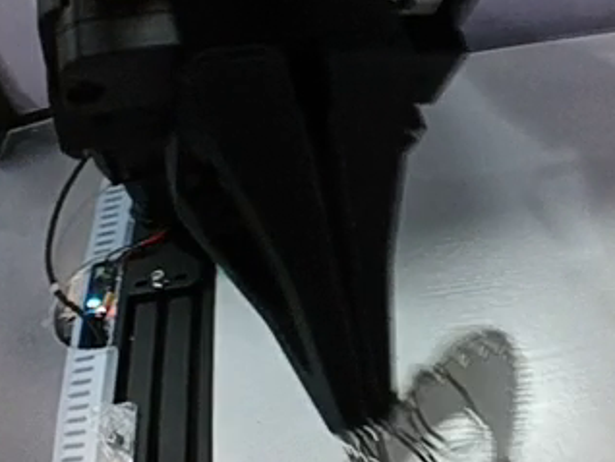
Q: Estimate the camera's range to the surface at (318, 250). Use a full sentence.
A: The distance between the lens and the surface at (318, 250) is 12.5 centimeters.
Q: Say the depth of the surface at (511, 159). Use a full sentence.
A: In this image, the depth of the surface at (511, 159) is roughly 54.9 centimeters.
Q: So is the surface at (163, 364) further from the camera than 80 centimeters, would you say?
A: no
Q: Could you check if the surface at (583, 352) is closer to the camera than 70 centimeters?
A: yes
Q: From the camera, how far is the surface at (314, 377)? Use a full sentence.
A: The surface at (314, 377) appears at a camera distance of 13.2 centimeters.
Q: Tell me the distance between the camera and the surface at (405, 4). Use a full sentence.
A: The z-distance from the camera to the surface at (405, 4) is 14.9 centimeters.
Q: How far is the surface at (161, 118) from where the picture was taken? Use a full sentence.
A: The z-distance from the camera to the surface at (161, 118) is 13.3 centimeters.
